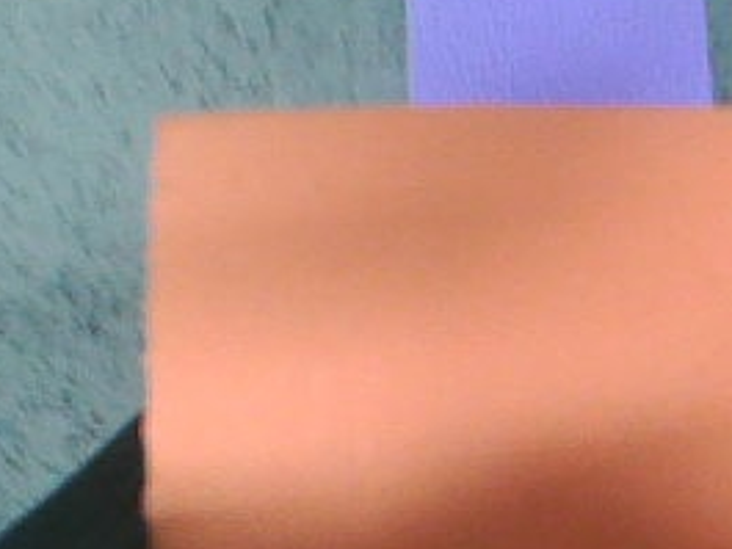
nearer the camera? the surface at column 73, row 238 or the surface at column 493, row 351 That would be the surface at column 493, row 351.
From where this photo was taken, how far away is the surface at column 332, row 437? Its depth is about 0.097 m.
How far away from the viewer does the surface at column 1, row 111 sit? Its depth is about 0.332 m.
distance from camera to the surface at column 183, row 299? Around 0.098 m.
